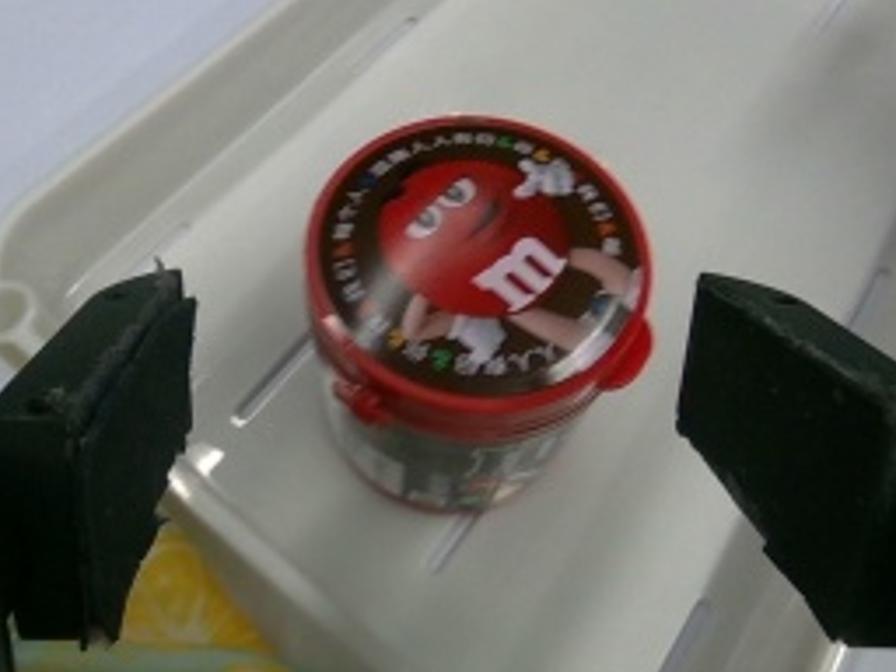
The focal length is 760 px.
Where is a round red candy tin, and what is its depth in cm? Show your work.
Location: (477, 250)
Edge pixels: (315, 341), (648, 277)
Span in pixels = sqrt((648 - 315)^2 + (341 - 277)^2) = 339 px
Actual span: about 6.1 cm
Depth = focal length * actual span / span in pixels = 760 * 6.1 / 339 = 13.7 cm
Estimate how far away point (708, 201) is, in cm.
23.8
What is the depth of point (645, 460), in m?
0.198
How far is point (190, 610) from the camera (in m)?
0.153
